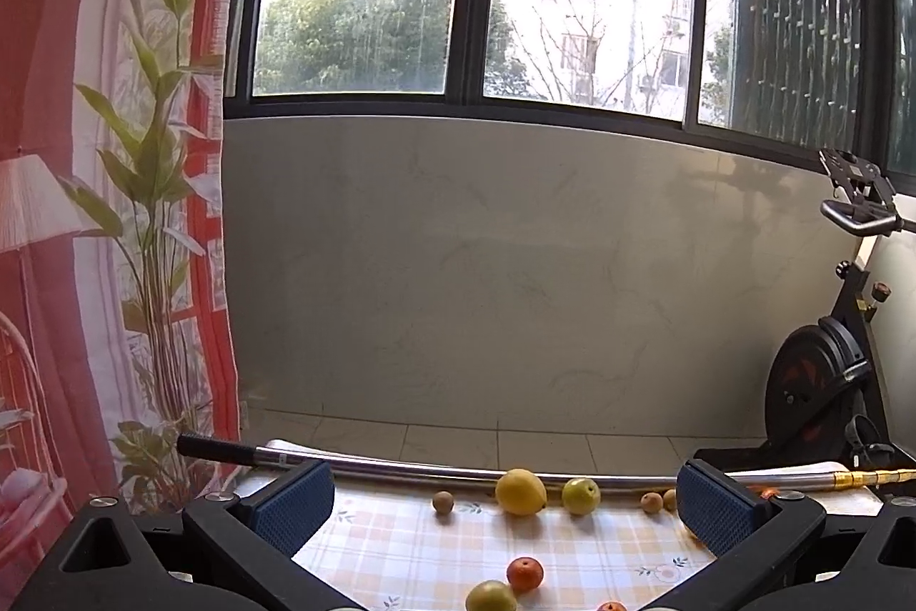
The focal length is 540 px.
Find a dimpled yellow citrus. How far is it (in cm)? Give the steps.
Location: (519, 488)
Edges: (495, 492), (545, 492)
Apparent span = 545 − 495 = 50 px
True span ≈ 5.9 cm
Depth = focal length × true span / apparent span = 540 × 5.9 / 50 = 63.7 cm
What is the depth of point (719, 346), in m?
1.680
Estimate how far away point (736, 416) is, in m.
1.773
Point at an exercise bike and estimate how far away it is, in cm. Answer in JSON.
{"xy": [824, 401], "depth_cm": 126.6}
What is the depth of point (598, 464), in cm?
161.1
